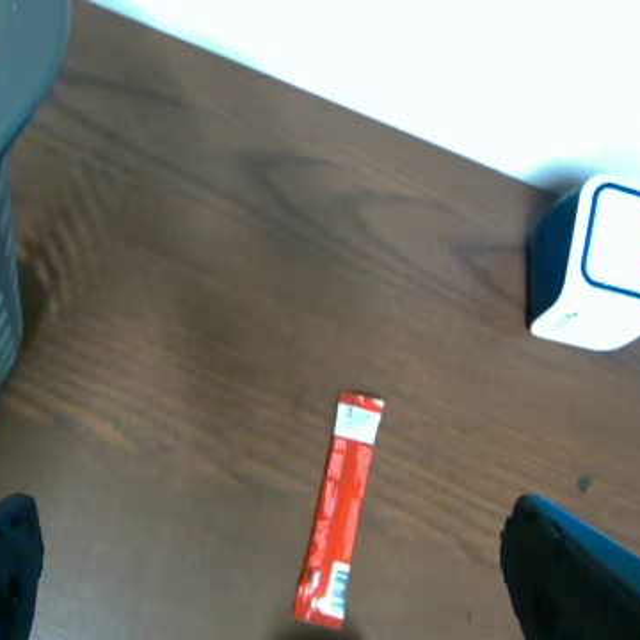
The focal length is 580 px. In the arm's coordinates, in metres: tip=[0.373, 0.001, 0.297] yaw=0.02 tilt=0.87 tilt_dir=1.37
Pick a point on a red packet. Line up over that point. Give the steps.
Red packet: at (320, 601)
Spot straight below the gripper: (149, 544)
Gap right in the image: about 0.113 m
Gap up in the image: about -0.034 m
Image right, in the arm's axes = (cos(yaw), sin(yaw)) = (cos(0.02), sin(0.02)) = (1.000, 0.020)
Image up, in the arm's axes = (-sin(yaw), cos(yaw)) = (-0.020, 1.000)
Move = gap right * image right + gap up * image up = 0.113 * (1.000, 0.020) + (-0.034) * (-0.020, 1.000) = (0.114, -0.032) m
Goal = tip + move = (0.373, 0.001) + (0.114, -0.032) = (0.487, -0.031) m
Length of the move = sqrt(0.114^2 + (-0.032)^2) = 0.118 m
Lined up to begin with (within 0.02 m)? 0.118 >= 0.02, so no
